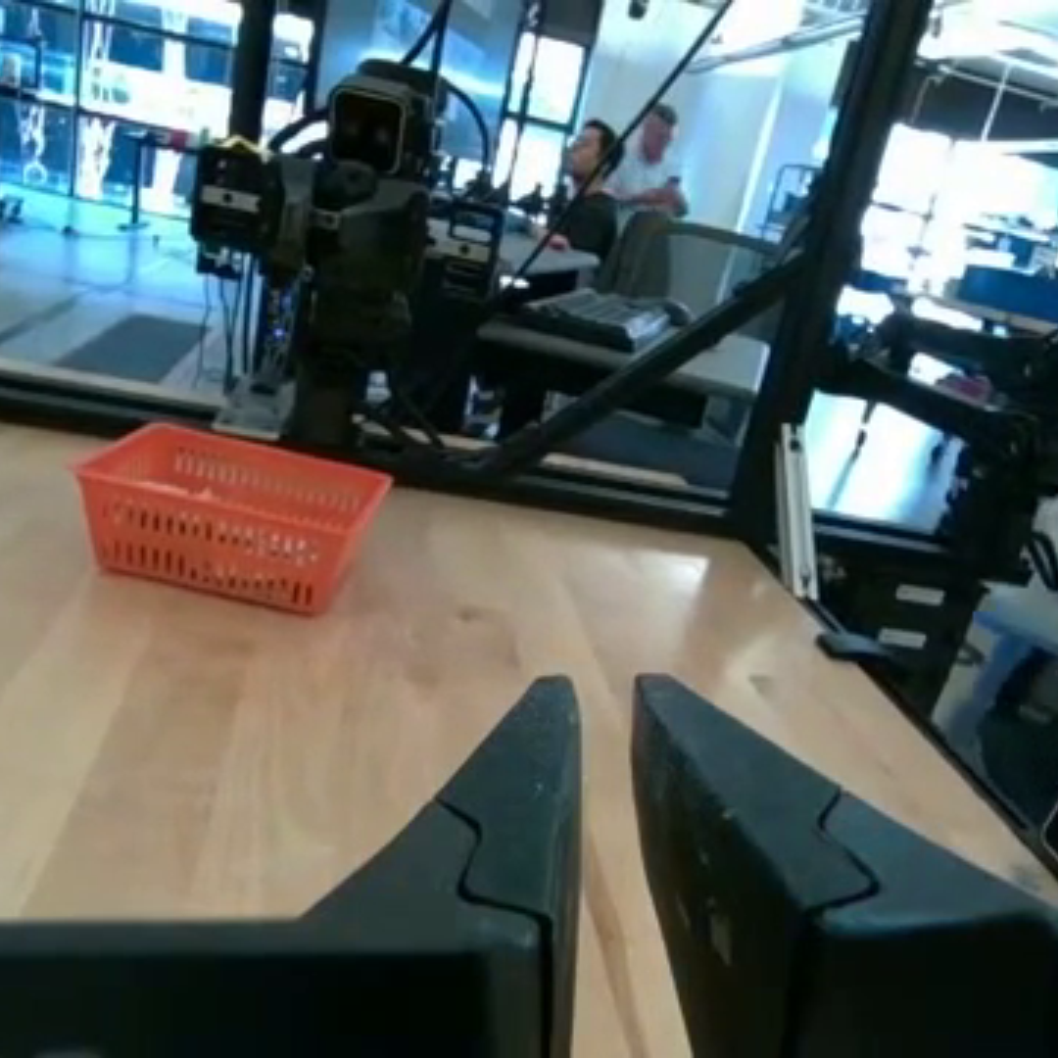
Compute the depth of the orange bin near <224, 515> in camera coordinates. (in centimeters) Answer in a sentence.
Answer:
From the lens, the orange bin near <224, 515> is about 48.2 centimeters away.
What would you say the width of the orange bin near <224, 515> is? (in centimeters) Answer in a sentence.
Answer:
The real-world width of the orange bin near <224, 515> is close to 14.4 centimeters.
